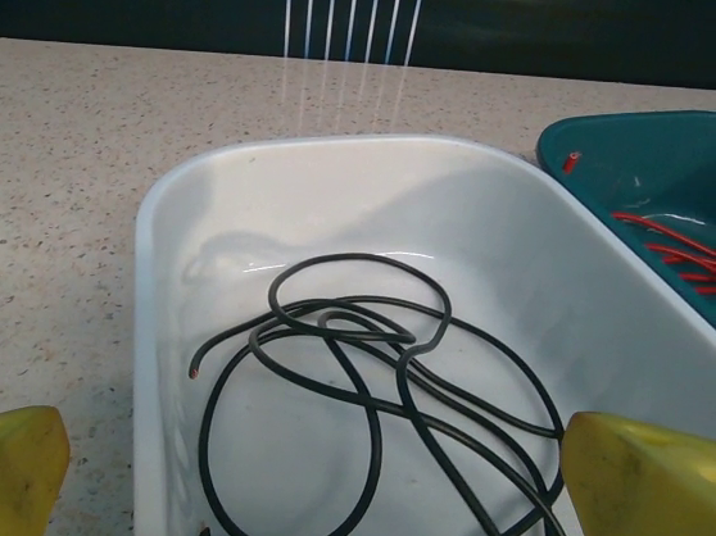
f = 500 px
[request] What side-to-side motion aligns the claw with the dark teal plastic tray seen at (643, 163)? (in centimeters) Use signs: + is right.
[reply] 17.9
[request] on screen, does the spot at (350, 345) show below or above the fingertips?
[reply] above
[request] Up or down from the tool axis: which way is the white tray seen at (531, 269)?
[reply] down
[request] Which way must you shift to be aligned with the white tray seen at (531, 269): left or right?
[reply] right
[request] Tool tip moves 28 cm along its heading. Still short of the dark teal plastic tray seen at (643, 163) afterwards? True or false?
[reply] false
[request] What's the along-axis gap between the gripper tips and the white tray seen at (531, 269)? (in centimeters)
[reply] 11.8
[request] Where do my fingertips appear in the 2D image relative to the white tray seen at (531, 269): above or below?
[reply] below
